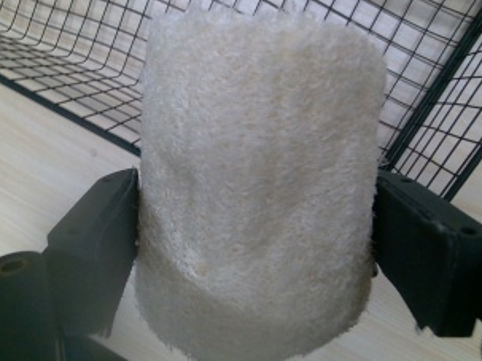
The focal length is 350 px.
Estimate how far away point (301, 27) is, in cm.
6.5
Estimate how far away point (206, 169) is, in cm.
7.3
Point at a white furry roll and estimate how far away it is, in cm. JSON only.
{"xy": [264, 83], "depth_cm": 6.6}
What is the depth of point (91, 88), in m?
0.239
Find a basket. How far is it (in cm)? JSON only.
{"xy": [48, 34], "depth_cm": 23.8}
